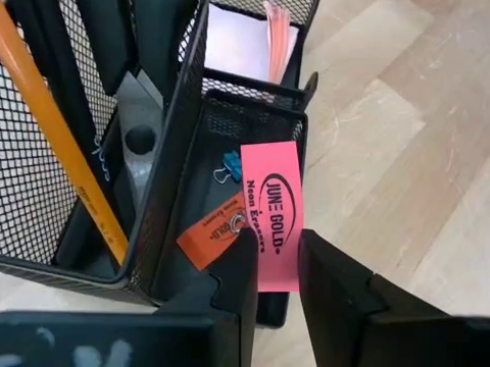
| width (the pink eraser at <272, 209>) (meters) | 0.02 |
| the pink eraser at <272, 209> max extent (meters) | 0.05 |
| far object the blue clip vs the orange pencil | blue clip |
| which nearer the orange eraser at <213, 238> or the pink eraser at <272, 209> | pink eraser |
